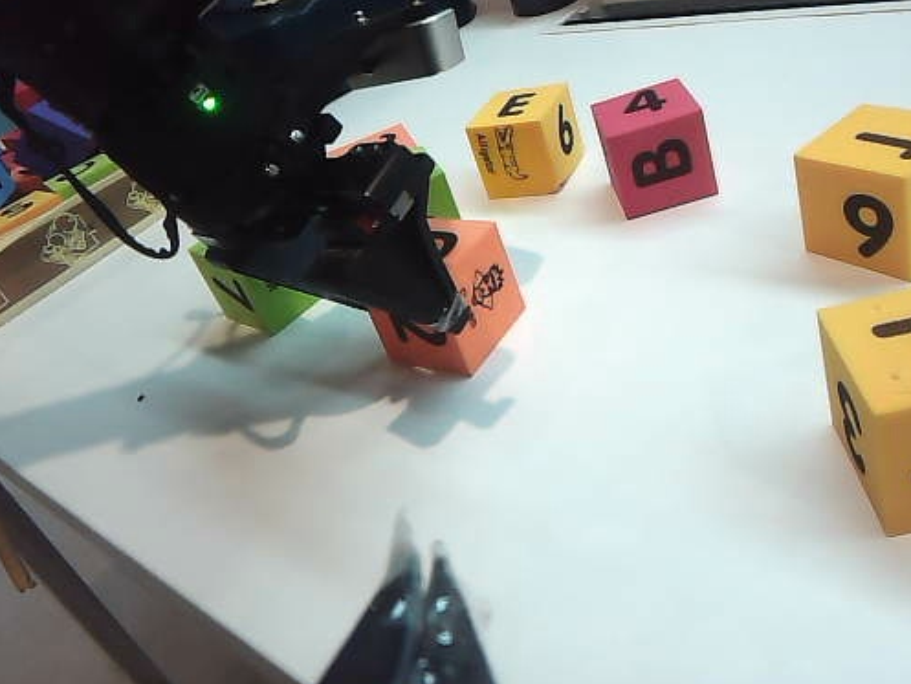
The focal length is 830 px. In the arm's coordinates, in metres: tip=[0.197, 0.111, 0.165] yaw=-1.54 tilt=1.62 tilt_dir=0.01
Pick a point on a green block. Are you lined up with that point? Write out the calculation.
Green block: pixel (255, 303)
Where the gripper would land if lowered straight down: below the image
Error right in the image ≈ -0.167 m
Error up in the image ≈ 0.310 m
Image right, in the arm's axes = (cos(yaw), sin(yaw)) = (cos(-1.54), sin(-1.54)) = (0.031, -1.000)
Image up, in the arm's axes = (-sin(yaw), cos(yaw)) = (1.000, 0.031)
Move = error right * image right + error up * image up = -0.167 * (0.031, -1.000) + 0.310 * (1.000, 0.031) = (0.305, 0.177) m
Target = tip + move = (0.197, 0.111) + (0.305, 0.177) = (0.502, 0.288) m
Distance to move = sqrt(0.305^2 + 0.177^2) = 0.353 m
Lined up (within 0.02 m)? 0.353 >= 0.02, so no
